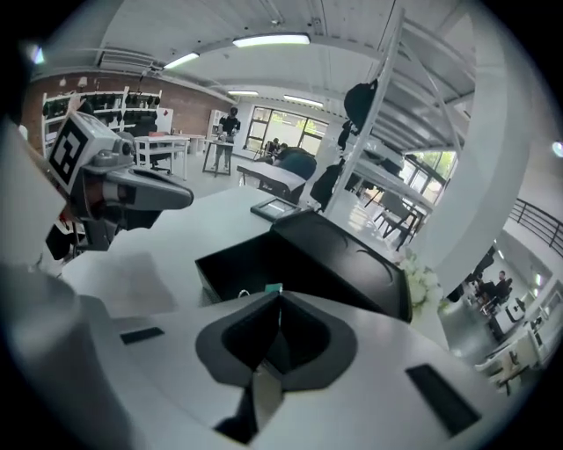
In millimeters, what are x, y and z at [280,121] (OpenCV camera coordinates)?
(-131, -4197, 4495)

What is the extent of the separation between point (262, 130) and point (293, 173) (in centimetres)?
450.0

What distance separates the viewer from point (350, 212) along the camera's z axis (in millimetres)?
1232

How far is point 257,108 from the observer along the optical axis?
441.3cm

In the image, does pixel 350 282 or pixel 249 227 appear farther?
pixel 249 227

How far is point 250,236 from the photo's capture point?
0.932 feet

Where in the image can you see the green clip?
(273, 289)

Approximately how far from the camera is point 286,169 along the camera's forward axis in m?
1.923

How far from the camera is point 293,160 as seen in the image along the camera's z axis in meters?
1.904

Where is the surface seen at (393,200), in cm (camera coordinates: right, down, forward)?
(115.3, -26.8, 114.1)

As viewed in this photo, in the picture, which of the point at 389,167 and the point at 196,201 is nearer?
the point at 196,201

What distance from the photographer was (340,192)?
0.547m

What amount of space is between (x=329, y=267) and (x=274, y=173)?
1.429 meters

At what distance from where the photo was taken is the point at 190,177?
2.276m

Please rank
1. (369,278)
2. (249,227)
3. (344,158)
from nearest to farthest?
(369,278) → (249,227) → (344,158)

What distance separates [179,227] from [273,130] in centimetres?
600.6

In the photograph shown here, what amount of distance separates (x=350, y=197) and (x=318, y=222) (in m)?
1.923

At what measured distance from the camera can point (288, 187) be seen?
122.4 cm
